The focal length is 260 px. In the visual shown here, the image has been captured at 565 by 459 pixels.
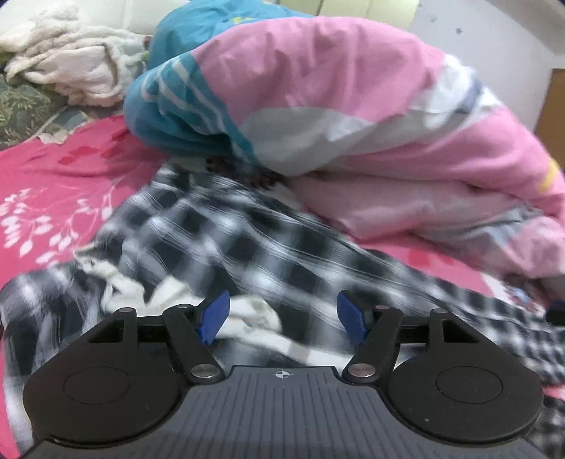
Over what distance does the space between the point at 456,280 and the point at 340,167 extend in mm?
248

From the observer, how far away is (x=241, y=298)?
0.185 m

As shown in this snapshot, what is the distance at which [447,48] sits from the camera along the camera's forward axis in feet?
5.140

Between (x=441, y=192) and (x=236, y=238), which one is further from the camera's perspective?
(x=441, y=192)

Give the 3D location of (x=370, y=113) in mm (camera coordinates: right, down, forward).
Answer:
(89, -122, 246)

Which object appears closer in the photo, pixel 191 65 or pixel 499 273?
pixel 191 65

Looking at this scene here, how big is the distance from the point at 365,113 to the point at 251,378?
0.264 m

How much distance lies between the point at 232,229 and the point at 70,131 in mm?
410

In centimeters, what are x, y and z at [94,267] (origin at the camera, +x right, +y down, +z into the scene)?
(-13.7, 2.6, 15.4)

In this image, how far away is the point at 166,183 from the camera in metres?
0.282

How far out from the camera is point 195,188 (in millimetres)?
300

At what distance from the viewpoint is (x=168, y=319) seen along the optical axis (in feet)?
0.280

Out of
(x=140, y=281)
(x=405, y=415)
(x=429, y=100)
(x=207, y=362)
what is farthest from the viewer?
(x=429, y=100)

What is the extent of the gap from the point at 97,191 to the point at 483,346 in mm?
365

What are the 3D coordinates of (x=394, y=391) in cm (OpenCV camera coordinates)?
(2.7, 3.8, 5.1)

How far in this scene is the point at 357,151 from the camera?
28.9 centimetres

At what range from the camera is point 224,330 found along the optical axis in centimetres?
16.8

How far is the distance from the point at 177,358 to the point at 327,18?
0.321 meters

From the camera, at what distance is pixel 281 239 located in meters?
0.271

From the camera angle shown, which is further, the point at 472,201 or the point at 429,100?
the point at 472,201

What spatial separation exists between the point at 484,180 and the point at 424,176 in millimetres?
115

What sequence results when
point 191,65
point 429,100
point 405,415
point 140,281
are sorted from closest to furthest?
point 405,415 < point 140,281 < point 191,65 < point 429,100

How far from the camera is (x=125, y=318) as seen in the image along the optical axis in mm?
80
